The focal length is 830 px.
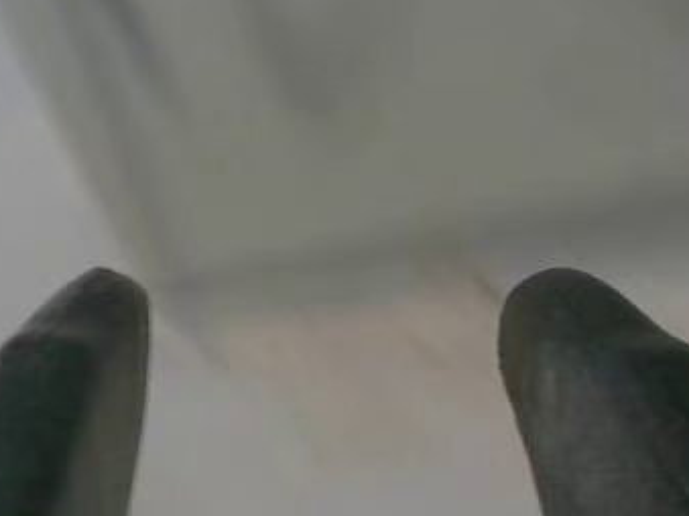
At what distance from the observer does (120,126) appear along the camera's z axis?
17.2cm

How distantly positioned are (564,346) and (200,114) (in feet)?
0.310

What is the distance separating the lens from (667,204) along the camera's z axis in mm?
122

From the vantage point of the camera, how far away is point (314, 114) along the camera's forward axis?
14.4 cm

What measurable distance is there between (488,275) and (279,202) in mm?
42

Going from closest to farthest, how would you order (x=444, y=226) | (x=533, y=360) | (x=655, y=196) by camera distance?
(x=533, y=360)
(x=655, y=196)
(x=444, y=226)

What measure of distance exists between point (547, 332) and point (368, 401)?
3.59 inches

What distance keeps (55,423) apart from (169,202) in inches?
4.59

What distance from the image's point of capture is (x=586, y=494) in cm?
8.1

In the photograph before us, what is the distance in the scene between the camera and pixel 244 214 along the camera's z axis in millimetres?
167

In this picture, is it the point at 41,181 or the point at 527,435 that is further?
the point at 41,181

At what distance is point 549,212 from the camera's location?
0.433ft

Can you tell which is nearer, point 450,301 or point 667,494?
point 667,494

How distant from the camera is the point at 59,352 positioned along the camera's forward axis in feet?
0.234

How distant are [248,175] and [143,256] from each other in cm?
4.6

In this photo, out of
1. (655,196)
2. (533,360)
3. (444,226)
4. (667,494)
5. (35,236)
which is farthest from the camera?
(35,236)

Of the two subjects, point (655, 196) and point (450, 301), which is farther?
point (450, 301)

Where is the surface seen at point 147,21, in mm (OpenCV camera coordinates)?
(-37, -45, 153)

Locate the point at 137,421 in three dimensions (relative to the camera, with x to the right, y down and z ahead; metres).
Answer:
(-0.024, 0.019, 0.093)

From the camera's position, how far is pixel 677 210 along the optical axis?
12.2 cm

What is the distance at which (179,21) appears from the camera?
149mm

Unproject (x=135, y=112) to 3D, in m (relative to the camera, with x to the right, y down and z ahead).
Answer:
(-0.043, -0.030, 0.167)

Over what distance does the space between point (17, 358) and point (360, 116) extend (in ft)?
0.271
